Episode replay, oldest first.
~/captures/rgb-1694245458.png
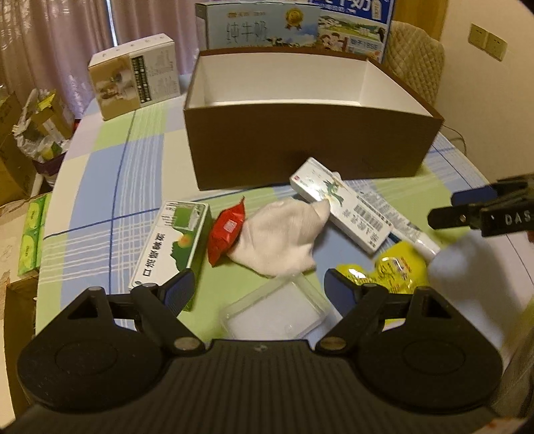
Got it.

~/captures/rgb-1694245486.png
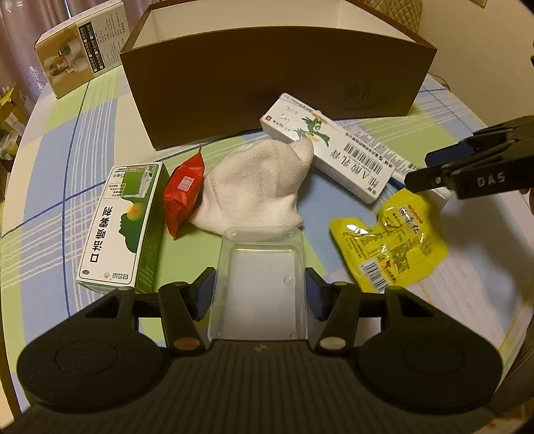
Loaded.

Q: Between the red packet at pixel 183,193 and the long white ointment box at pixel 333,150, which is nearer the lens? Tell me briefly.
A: It's the red packet.
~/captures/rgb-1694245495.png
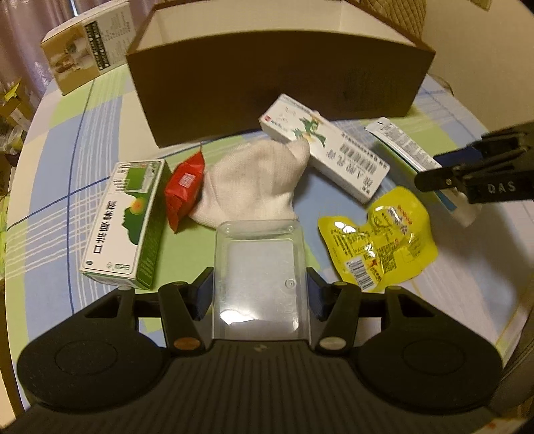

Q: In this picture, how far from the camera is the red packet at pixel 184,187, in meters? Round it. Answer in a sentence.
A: The camera is 0.19 m from the red packet at pixel 184,187.
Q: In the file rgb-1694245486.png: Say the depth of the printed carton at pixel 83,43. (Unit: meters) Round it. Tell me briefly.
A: It's 0.28 m away.
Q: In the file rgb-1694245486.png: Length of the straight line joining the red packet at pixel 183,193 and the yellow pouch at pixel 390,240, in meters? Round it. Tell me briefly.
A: It comes to 0.16 m.
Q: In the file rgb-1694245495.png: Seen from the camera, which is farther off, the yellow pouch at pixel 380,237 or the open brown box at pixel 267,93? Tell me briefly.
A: The open brown box lies farther out.
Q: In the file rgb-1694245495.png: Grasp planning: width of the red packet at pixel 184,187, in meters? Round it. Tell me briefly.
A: Close to 0.03 m.
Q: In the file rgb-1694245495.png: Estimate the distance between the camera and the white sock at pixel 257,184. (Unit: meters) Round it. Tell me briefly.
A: The depth is 0.19 m.
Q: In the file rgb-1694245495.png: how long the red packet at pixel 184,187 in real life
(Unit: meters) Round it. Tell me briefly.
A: I'd put the red packet at pixel 184,187 at 0.07 m.
